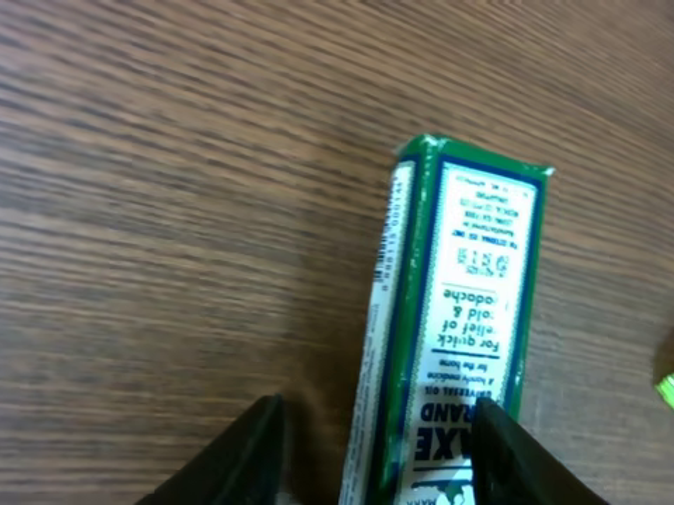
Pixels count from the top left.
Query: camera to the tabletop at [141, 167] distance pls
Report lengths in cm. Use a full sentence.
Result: From where the picture was taken, the tabletop at [141, 167] is about 9.7 cm away.
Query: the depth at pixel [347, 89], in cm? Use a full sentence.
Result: The range from the camera to pixel [347, 89] is 11.4 cm.
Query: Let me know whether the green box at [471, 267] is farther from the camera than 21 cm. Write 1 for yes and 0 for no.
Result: 0
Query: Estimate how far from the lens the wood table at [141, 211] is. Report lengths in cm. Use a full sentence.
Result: In this image, the depth of the wood table at [141, 211] is roughly 9.6 cm.
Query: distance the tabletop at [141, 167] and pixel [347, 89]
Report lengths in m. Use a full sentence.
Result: Going straight from the tabletop at [141, 167] to pixel [347, 89] covers 0.052 m.
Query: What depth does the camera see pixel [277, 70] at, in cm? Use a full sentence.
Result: The distance between the lens and pixel [277, 70] is 10.8 cm.
